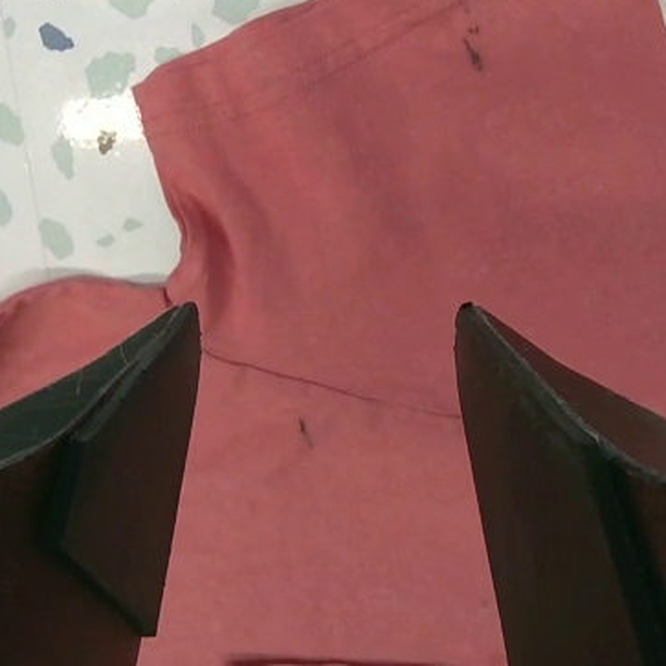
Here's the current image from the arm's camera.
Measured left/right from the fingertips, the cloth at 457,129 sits 4 cm right.
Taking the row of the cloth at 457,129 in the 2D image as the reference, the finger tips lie below it.
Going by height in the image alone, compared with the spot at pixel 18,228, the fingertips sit lower.
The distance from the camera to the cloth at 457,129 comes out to 24 cm.
